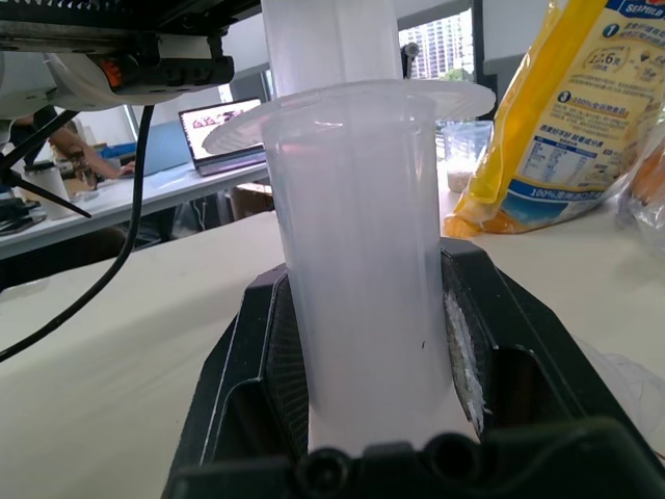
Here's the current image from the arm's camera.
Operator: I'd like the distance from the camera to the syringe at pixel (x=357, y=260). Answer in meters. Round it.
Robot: approx. 0.08 m
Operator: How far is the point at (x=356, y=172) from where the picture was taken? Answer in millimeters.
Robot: approx. 73 mm
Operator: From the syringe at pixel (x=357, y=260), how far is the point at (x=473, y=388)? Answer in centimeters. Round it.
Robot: approx. 3 cm
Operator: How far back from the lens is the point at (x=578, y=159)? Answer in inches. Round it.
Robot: approx. 15 in
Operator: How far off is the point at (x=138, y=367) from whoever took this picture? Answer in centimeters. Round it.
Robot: approx. 30 cm
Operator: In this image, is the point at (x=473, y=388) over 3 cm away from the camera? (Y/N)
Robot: Y
